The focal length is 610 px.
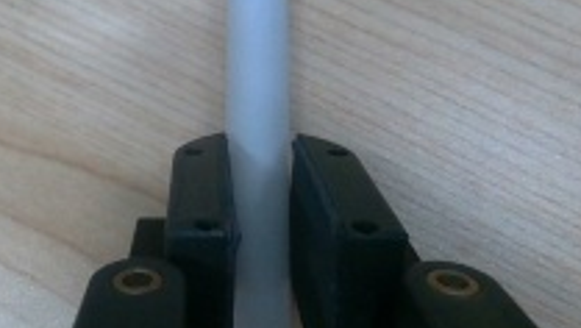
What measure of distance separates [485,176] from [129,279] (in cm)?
7.6

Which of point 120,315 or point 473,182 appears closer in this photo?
point 120,315

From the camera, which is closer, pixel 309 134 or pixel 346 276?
pixel 346 276

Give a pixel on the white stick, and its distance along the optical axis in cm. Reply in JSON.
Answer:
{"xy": [257, 37], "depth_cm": 9.6}

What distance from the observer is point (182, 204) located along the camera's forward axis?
79 millimetres

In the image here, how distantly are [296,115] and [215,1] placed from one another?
0.033 metres

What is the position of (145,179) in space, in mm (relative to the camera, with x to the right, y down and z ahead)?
(-28, 3, 112)

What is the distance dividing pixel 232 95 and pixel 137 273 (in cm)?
3.7

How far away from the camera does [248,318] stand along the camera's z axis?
3.50 inches

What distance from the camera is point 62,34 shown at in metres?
0.115

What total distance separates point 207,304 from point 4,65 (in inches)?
2.69

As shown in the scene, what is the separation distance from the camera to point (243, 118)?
0.094 m

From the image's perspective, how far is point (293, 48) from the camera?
11.8cm

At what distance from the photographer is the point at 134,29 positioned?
117 millimetres

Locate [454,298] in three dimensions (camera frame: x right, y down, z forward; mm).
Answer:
(18, 15, 72)

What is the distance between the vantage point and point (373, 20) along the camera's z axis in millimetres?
124

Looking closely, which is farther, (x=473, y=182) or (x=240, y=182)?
(x=473, y=182)

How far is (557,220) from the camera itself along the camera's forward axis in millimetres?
123
